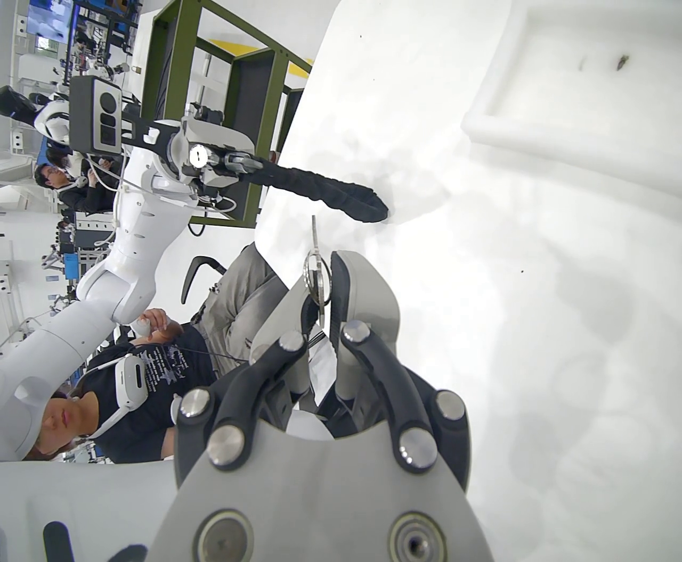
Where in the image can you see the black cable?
(330,192)

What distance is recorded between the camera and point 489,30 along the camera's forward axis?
0.30 meters

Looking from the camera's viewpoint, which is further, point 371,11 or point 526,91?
point 371,11

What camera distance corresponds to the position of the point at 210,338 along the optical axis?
2.980 feet

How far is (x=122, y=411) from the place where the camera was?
2.211ft

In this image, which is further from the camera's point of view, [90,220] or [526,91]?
[90,220]

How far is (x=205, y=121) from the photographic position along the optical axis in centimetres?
24.7

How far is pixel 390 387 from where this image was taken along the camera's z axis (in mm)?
70

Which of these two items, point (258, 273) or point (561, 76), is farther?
point (258, 273)

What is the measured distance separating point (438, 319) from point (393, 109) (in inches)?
13.60

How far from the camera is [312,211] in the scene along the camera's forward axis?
1.786 ft

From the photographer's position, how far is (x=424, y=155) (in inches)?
14.76

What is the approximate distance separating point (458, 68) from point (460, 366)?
1.385ft

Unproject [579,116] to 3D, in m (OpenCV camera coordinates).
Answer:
(0.264, -0.170, 0.241)

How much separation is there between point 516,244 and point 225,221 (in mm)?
944

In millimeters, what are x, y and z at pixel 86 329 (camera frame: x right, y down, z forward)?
(-430, 94, 418)

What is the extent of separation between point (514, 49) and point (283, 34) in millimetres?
1810

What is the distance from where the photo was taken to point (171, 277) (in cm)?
315.4
